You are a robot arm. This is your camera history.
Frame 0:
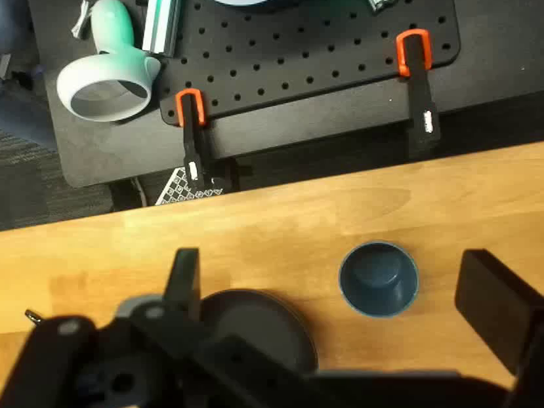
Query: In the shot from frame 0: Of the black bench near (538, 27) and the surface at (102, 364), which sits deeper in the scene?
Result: The black bench near (538, 27).
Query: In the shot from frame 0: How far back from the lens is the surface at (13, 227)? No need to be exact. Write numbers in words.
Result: One hundred fifty-two centimetres.
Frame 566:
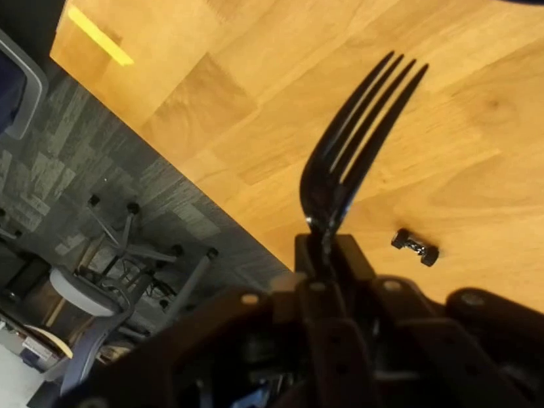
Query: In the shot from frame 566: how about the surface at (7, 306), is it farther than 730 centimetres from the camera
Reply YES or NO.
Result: NO.
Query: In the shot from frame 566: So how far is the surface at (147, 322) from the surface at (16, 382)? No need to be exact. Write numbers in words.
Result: One hundred eighty-five centimetres.
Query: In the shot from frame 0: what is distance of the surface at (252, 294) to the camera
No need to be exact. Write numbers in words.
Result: Fifty-four centimetres.
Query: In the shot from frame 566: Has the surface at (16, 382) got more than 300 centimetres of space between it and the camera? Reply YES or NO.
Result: YES.
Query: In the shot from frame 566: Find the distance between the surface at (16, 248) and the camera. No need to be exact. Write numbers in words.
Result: Five hundred ten centimetres.
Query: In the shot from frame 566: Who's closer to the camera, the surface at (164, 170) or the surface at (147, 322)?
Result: The surface at (164, 170).
